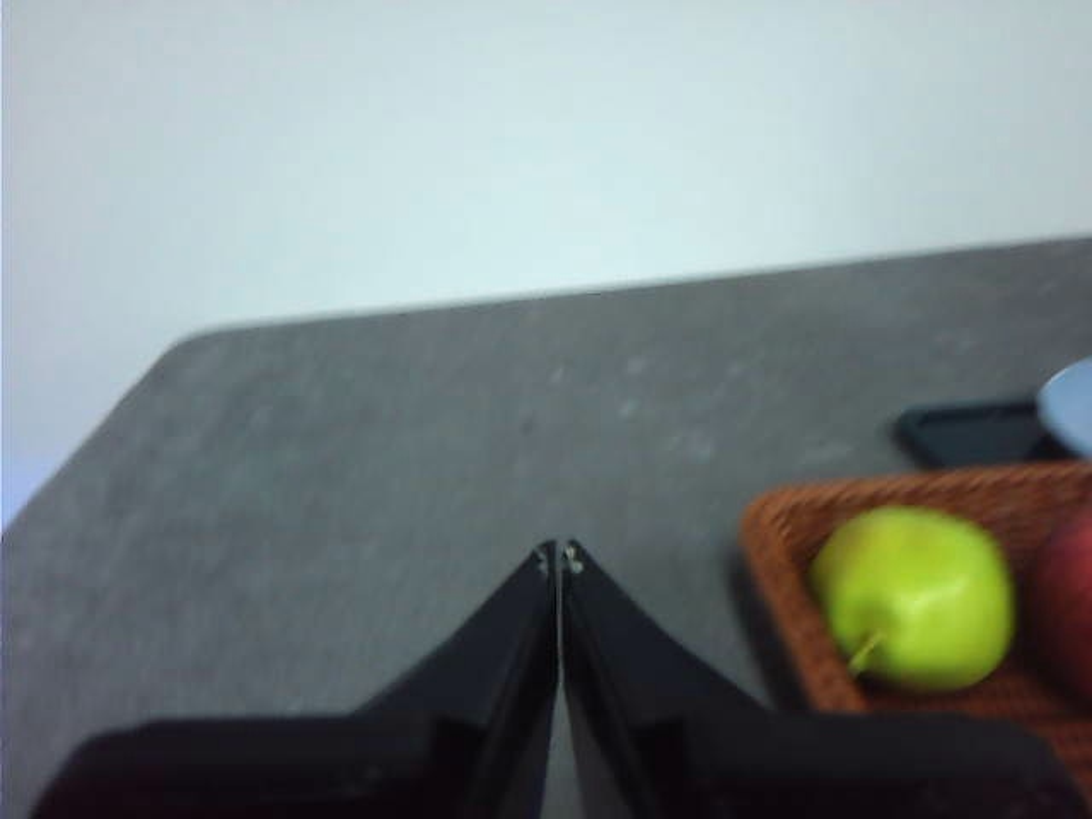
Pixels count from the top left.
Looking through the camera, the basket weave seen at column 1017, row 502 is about 365 millimeters away.
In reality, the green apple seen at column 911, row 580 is 73 millimeters wide.
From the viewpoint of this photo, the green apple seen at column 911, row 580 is 287 millimeters away.
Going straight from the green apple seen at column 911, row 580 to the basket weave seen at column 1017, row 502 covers 117 millimeters.
